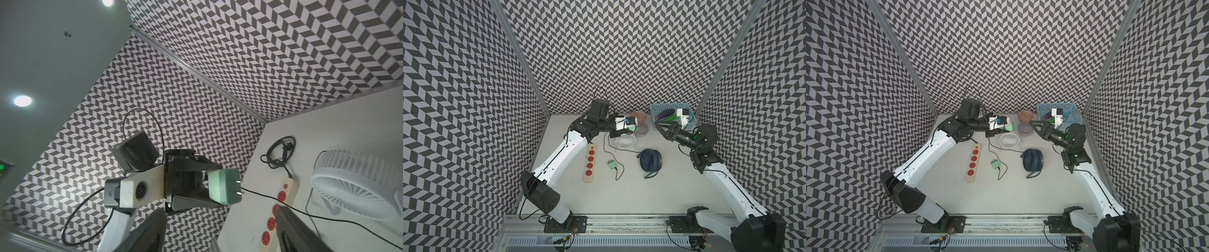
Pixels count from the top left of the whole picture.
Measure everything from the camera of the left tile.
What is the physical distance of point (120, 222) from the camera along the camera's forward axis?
0.325 meters

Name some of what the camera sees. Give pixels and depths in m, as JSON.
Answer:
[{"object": "cream power strip", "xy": [288, 183], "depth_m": 0.476}, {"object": "mint-green plug adapter", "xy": [222, 187], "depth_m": 0.181}]

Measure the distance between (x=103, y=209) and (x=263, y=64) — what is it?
91.8 centimetres

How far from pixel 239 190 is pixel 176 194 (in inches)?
4.04

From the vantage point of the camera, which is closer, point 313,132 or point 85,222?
point 313,132

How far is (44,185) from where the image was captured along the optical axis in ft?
2.031

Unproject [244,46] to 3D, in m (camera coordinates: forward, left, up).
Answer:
(0.502, -0.122, 0.285)

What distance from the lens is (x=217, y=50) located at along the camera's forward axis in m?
0.578

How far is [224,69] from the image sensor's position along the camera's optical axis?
0.665m

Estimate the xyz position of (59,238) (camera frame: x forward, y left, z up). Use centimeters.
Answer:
(62.2, 67.4, -44.3)

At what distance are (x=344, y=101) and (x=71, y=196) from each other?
116.3cm

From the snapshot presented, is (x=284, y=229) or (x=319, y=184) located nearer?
(x=284, y=229)

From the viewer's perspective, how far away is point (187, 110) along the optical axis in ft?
2.631

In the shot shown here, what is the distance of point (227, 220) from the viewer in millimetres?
703

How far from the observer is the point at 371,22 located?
30.3 cm

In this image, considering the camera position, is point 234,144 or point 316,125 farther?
point 234,144

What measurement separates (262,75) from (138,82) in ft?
2.043

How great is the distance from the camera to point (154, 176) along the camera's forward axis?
226mm
